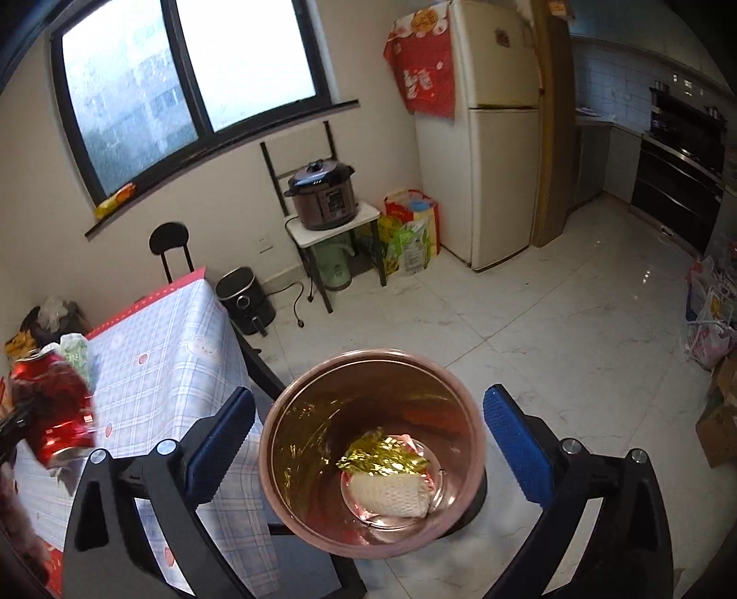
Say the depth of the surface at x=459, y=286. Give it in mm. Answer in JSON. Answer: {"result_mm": 1403}
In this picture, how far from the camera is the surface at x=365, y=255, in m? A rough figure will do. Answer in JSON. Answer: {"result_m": 1.59}
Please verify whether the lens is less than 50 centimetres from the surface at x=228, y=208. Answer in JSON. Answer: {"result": false}
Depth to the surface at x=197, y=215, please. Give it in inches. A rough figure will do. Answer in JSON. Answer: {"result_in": 47}
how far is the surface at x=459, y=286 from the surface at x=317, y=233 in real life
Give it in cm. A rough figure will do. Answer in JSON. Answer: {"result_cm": 75}
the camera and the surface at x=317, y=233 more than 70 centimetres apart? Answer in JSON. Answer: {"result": true}
